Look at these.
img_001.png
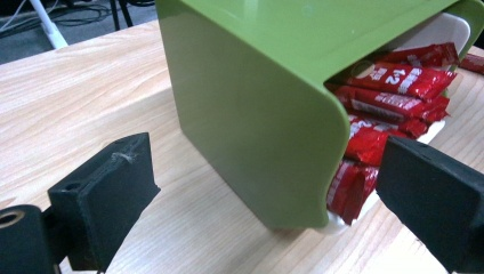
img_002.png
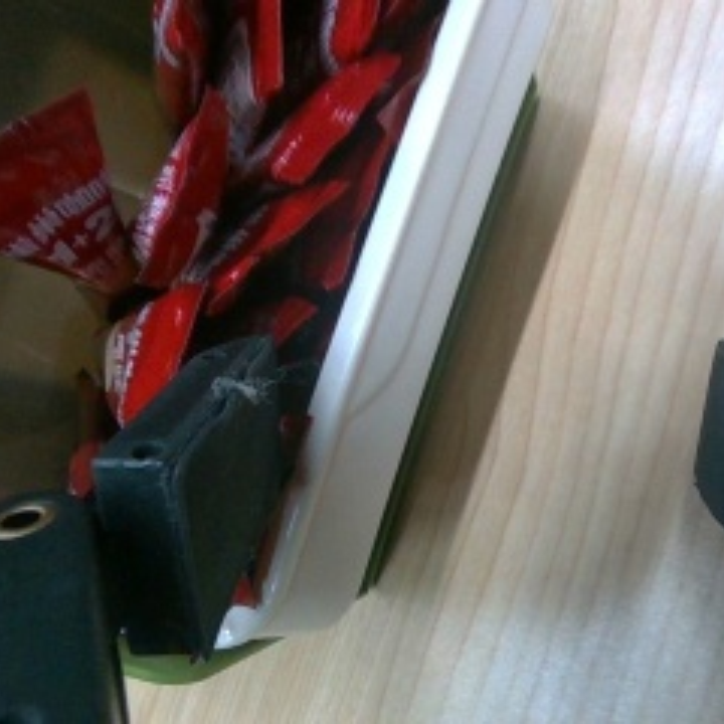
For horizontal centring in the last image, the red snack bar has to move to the right.
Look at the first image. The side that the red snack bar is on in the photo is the right.
